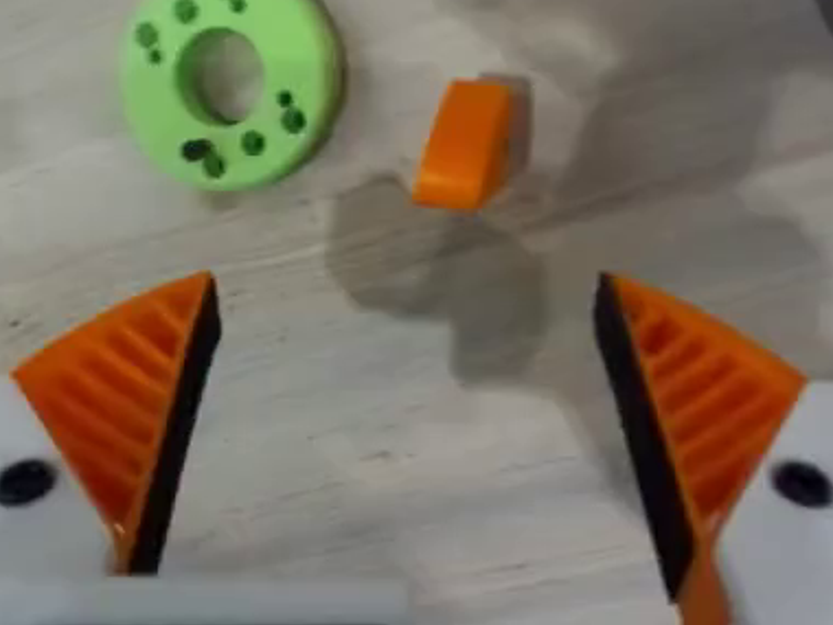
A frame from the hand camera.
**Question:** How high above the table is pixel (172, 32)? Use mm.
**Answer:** 20 mm.

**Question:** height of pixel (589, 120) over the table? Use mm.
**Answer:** 0 mm.

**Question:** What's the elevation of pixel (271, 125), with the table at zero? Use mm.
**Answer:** 21 mm.

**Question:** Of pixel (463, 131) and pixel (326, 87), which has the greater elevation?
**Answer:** Pixel (463, 131).

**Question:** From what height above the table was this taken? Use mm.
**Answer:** 322 mm.

